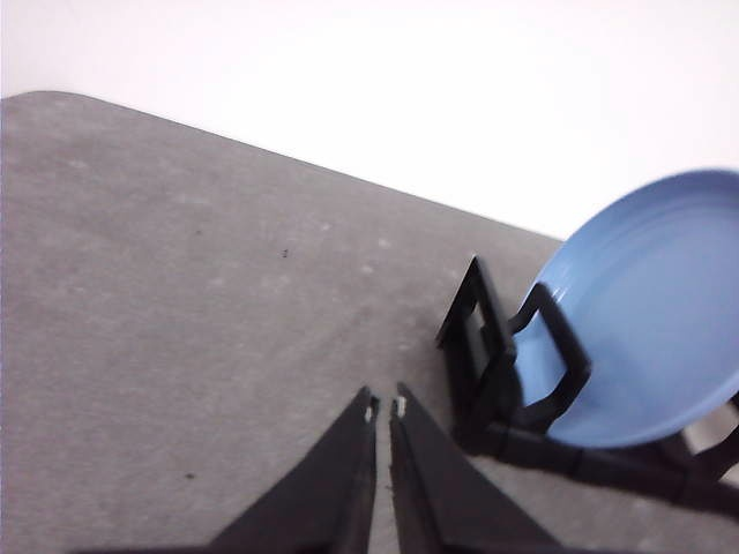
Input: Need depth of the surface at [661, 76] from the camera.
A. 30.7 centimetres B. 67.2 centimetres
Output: B. 67.2 centimetres
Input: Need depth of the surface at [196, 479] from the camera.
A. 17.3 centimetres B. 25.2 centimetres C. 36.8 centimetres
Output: B. 25.2 centimetres
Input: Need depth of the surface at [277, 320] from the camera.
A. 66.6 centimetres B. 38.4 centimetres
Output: B. 38.4 centimetres
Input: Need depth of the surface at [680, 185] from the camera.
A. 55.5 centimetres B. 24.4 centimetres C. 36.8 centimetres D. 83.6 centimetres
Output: C. 36.8 centimetres
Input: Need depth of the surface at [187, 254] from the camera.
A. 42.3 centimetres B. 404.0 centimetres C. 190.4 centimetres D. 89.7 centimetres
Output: A. 42.3 centimetres
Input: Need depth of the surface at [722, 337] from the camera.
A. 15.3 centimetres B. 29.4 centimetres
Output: B. 29.4 centimetres
